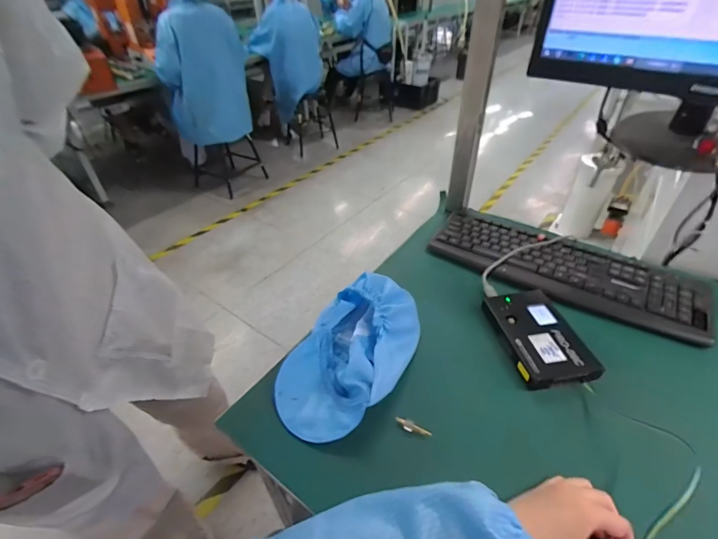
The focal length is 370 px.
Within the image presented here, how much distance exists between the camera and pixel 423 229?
2.494 feet

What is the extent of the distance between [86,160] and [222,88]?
757 millimetres

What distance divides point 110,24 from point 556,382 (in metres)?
2.713

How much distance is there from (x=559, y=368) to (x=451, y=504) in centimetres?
25.0

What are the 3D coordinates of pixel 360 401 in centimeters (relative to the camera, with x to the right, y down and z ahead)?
(0.2, 15.5, 43.2)

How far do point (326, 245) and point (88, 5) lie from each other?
6.186ft

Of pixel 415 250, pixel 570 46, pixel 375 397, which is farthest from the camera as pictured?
pixel 415 250

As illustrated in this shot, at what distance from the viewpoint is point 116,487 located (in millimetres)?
590

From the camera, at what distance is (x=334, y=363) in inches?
20.33

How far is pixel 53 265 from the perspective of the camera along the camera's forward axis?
35.7cm

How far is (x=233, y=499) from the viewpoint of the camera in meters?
1.088

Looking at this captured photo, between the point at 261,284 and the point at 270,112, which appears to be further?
the point at 270,112

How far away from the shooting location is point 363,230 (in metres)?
2.119

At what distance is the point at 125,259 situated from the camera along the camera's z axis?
537 mm

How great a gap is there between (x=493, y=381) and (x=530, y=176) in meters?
2.235

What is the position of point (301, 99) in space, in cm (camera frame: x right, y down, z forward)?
(-40.9, -120.0, 260.2)

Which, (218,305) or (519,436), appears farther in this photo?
(218,305)

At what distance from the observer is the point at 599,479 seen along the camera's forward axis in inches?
15.92

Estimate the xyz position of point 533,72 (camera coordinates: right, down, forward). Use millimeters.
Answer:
(256, -288, 542)

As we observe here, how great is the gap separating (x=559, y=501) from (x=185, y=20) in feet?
6.681

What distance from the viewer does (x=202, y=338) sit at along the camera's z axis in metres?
0.718

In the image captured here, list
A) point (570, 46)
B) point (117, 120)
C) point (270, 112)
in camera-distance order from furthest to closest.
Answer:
point (270, 112) > point (117, 120) > point (570, 46)

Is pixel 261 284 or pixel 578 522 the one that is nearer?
pixel 578 522
